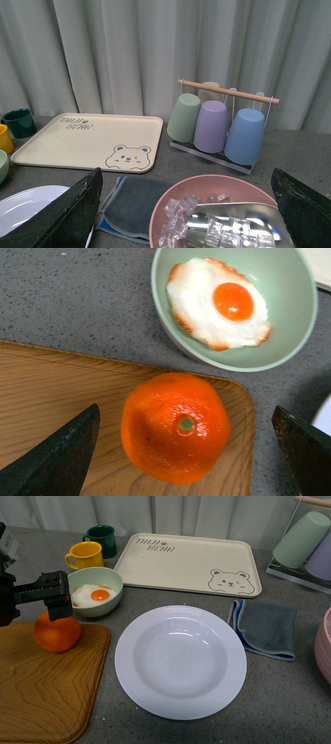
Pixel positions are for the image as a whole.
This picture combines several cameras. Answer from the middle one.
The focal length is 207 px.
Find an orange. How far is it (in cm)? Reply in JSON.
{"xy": [175, 426], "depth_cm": 11.3}
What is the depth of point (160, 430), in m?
0.113
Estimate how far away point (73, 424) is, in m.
0.082
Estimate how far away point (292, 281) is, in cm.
17.6
